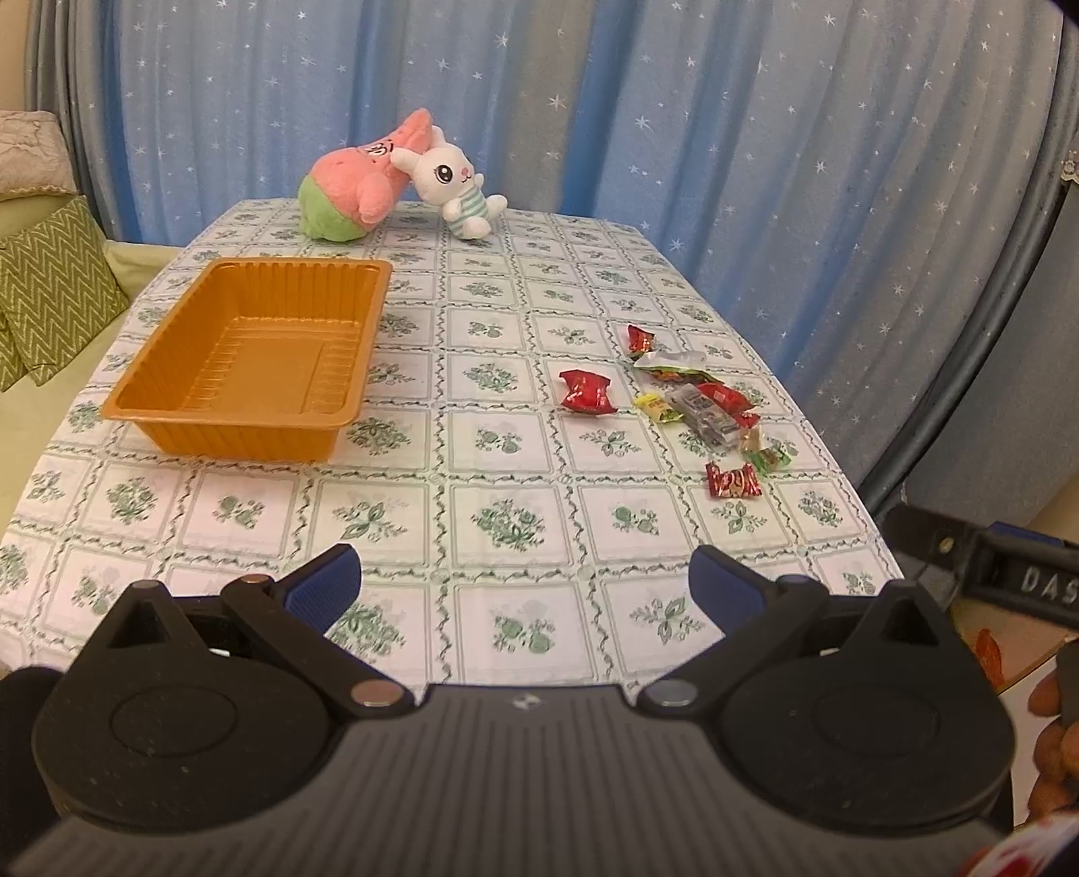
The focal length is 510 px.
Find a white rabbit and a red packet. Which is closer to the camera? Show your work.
White rabbit: at (455, 181), depth: about 67.5 cm
Red packet: at (587, 393), depth: about 45.6 cm
Compare the depths: 45.6 < 67.5
Answer: red packet
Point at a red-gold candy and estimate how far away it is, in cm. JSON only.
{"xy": [732, 481], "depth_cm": 42.1}
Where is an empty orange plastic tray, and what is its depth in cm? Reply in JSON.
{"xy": [168, 415], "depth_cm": 29.1}
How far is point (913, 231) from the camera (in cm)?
89.4
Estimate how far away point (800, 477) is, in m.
0.457
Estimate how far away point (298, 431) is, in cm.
32.8
